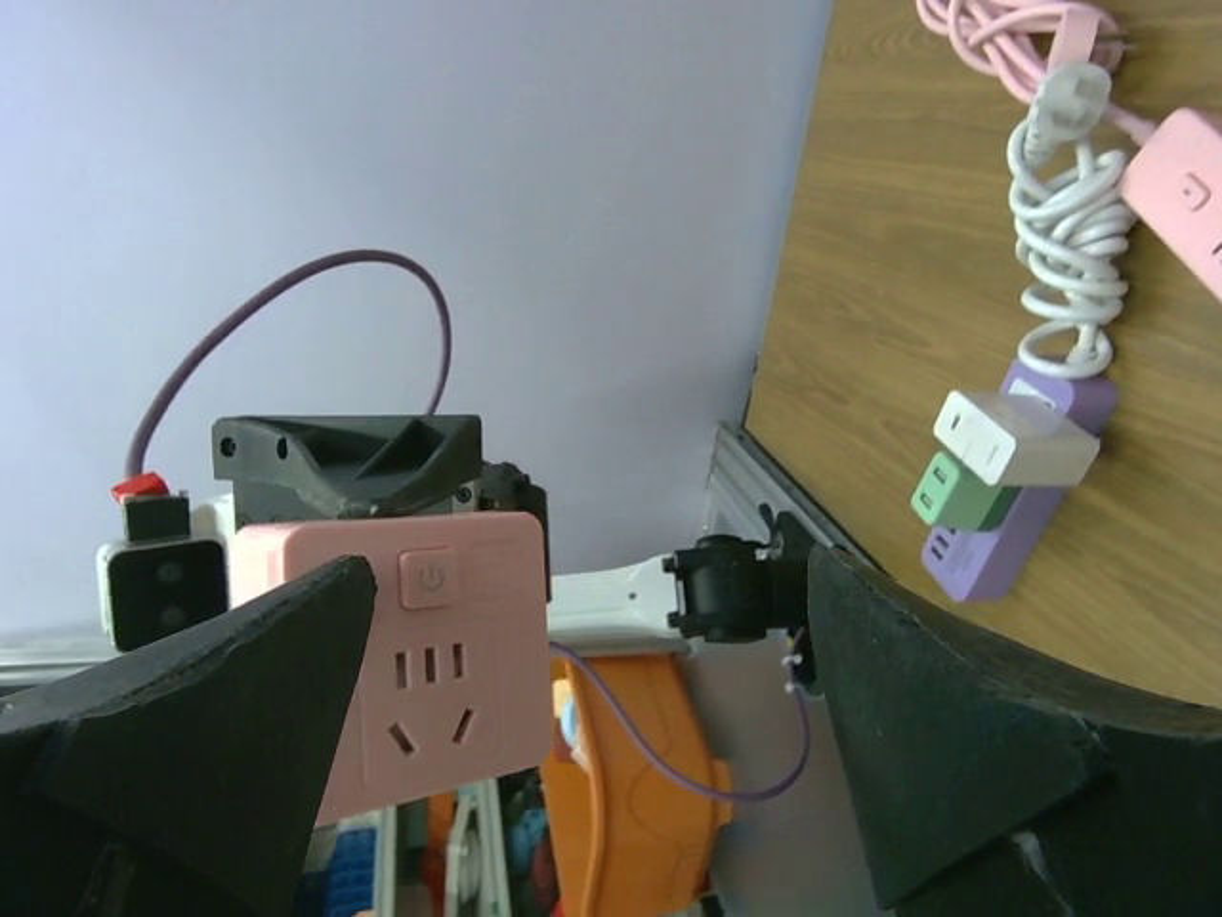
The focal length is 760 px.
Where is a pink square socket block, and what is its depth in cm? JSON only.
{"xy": [451, 698], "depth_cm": 16.1}
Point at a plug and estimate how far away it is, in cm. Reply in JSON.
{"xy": [951, 497], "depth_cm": 42.5}
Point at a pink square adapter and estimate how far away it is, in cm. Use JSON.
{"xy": [1173, 176], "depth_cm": 34.3}
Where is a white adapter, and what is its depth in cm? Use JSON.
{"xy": [1012, 440], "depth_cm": 37.2}
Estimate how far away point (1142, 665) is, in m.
0.39
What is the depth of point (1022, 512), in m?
0.44
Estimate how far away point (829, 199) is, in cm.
68.9
